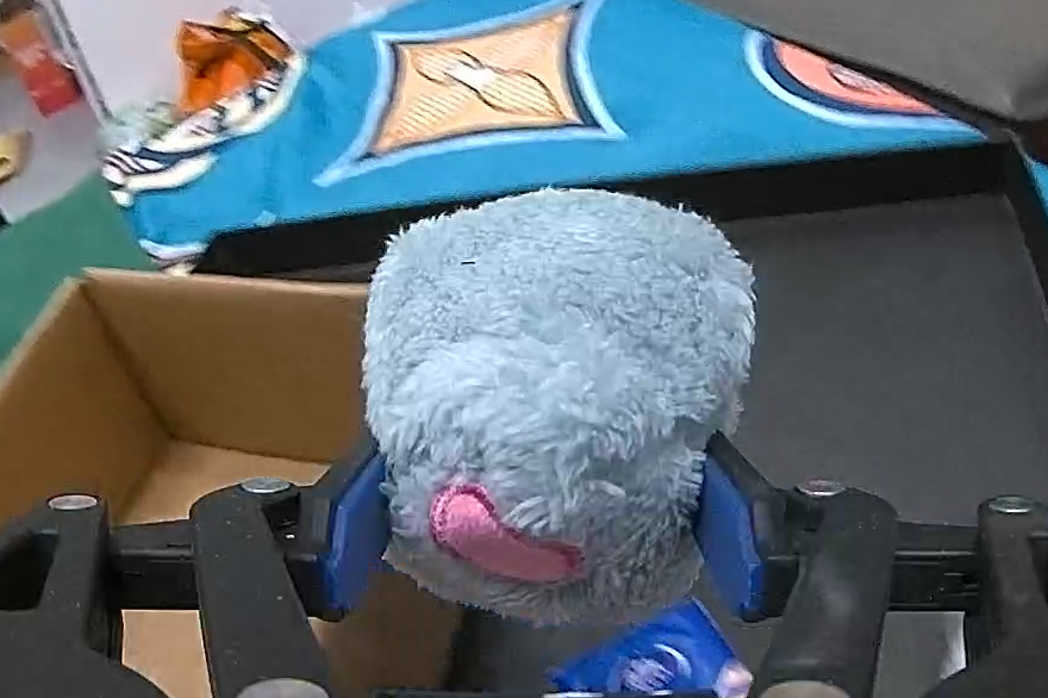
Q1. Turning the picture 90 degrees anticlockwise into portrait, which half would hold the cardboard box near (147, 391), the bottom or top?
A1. bottom

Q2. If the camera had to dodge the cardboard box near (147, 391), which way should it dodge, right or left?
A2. right

